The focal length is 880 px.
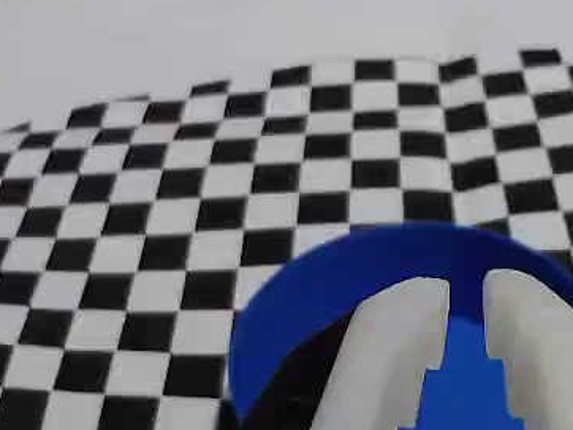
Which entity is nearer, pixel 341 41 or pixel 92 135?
pixel 92 135

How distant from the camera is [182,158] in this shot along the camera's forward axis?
1.237ft

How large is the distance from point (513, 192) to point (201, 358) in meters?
0.138

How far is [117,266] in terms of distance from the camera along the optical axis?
329 mm

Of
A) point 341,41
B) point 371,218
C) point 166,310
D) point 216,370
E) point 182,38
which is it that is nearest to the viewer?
point 216,370

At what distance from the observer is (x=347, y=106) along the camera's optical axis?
1.294 feet

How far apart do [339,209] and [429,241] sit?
7.8cm

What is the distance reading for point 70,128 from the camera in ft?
1.354

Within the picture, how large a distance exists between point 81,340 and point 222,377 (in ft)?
0.188

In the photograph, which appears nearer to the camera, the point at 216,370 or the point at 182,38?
the point at 216,370

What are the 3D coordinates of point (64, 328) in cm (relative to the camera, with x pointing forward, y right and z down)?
(30.6, -8.3, 4.3)

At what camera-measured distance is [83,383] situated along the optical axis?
0.929 ft

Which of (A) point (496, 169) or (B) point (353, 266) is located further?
(A) point (496, 169)

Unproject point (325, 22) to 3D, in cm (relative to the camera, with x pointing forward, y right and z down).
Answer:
(45.9, 2.0, -10.3)

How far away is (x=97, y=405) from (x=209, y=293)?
6.3 cm

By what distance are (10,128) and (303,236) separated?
0.603 feet

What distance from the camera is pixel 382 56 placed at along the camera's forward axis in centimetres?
42.3

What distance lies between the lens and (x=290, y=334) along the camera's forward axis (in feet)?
0.872

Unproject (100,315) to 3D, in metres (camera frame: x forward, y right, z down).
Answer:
(0.310, -0.070, 0.038)

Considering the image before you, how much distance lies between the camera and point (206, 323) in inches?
11.84

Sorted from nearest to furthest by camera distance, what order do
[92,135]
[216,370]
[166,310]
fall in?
1. [216,370]
2. [166,310]
3. [92,135]

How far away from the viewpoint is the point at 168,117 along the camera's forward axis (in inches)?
16.15

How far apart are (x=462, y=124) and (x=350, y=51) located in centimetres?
8.3
